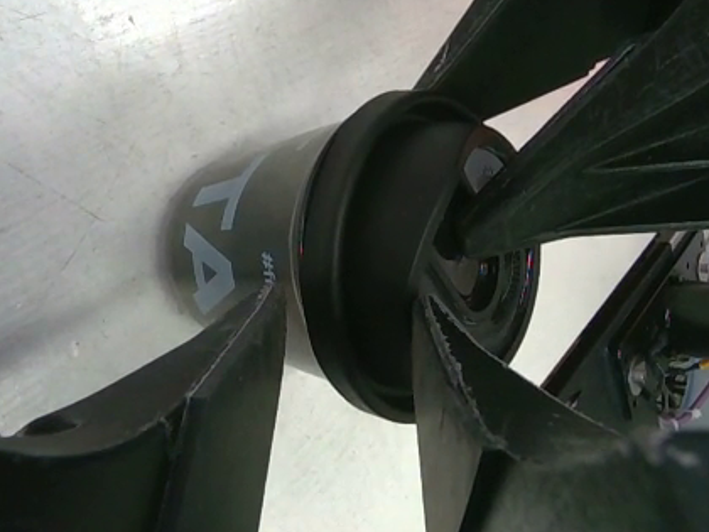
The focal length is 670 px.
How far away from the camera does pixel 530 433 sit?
73 mm

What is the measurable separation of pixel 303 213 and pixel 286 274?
0.052ft

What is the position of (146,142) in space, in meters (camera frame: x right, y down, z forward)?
(-0.069, -0.041, 0.220)

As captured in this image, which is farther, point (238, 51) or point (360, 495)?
point (360, 495)

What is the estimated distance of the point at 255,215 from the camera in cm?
17.5

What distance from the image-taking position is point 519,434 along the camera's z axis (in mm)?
73

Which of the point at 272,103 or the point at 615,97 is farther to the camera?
the point at 272,103

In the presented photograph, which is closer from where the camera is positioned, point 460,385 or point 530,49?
point 460,385

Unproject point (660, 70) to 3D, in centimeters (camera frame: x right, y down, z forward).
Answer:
(6.0, -3.9, 12.7)

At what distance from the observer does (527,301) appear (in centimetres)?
19.1

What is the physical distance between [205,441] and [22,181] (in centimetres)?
14.4

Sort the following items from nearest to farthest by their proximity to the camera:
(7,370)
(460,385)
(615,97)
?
(460,385), (615,97), (7,370)

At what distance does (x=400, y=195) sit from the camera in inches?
6.00

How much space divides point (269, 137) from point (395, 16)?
97 mm

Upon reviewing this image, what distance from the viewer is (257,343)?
0.117 m

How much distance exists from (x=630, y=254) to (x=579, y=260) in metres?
0.080

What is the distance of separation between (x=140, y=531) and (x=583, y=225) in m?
0.133

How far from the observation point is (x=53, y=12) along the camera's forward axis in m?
0.197

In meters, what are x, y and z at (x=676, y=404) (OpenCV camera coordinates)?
(0.264, 0.113, 0.542)

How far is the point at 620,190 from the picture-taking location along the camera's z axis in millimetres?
161

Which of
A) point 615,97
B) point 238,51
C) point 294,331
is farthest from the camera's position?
point 238,51

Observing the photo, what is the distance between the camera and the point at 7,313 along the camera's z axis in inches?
7.65

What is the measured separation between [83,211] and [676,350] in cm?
46.2
